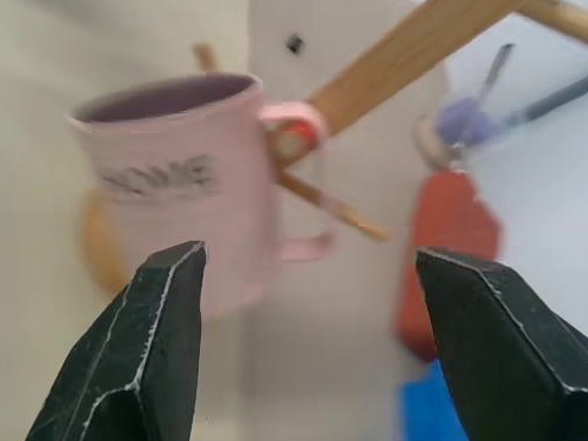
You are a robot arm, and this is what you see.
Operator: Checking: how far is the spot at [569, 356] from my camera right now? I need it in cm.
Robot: Roughly 6.4 centimeters from the viewpoint.
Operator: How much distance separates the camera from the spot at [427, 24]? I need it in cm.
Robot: 17.0 centimeters.
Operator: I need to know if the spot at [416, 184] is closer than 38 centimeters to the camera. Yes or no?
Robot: no
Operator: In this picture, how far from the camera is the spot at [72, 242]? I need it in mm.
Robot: The depth is 287 millimeters.
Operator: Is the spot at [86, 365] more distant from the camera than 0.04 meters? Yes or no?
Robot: yes
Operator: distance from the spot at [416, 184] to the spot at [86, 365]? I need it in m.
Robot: ~0.619 meters
